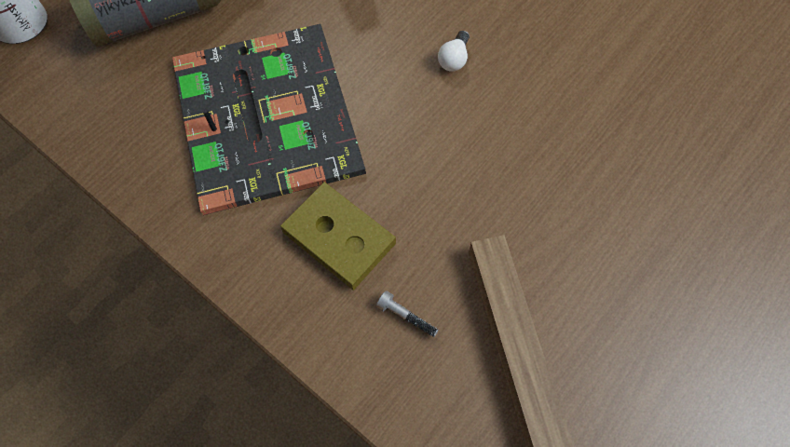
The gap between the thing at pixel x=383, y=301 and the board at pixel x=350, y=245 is 22 mm.
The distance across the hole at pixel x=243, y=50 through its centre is 10 mm.
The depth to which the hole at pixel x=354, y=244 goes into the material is 3 mm.
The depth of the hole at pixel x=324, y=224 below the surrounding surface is 10 mm.
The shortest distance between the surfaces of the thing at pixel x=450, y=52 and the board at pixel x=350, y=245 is 160 mm.
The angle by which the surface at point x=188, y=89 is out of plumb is 90°.
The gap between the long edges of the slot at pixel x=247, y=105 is 14 mm.
